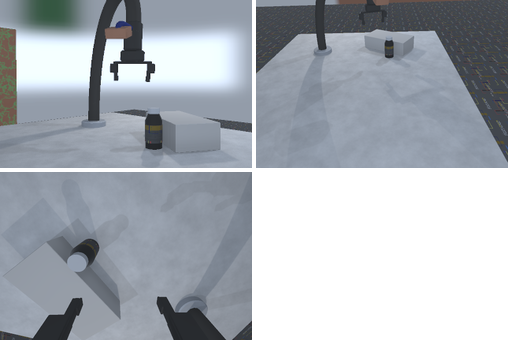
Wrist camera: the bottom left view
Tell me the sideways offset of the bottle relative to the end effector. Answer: 59 mm to the left
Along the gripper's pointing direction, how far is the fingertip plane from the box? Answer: 95 mm
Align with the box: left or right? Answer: Left
